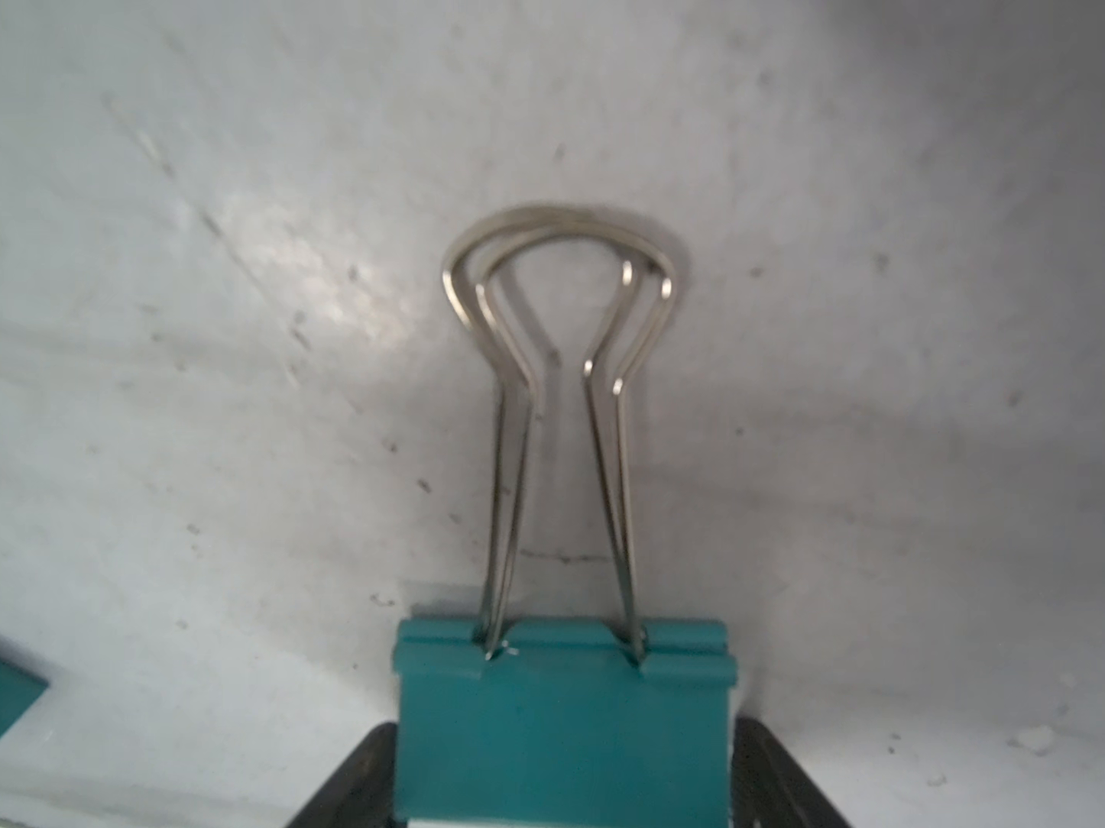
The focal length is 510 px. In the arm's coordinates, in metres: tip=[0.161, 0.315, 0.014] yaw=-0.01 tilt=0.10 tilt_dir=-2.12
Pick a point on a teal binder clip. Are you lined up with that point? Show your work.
Teal binder clip: pixel (561, 739)
Spot straight below the gripper: (575, 737)
Gap right in the image ≈ -0.001 m
Gap up in the image ≈ 0.018 m
Image right, in the arm's axes = (cos(yaw), sin(yaw)) = (cos(-0.01), sin(-0.01)) = (1.000, -0.010)
Image up, in the arm's axes = (-sin(yaw), cos(yaw)) = (0.010, 1.000)
Move = gap right × image right + gap up × image up = -0.001 × (1.000, -0.010) + 0.018 × (0.010, 1.000) = (-0.001, 0.018) m
New position = tip + move = (0.161, 0.315) + (-0.001, 0.018) = (0.160, 0.333) m
Distance to move = √((-0.001)² + 0.018²) = 0.018 m
Lined up (within 0.02 m)? 0.018 < 0.02, so yes
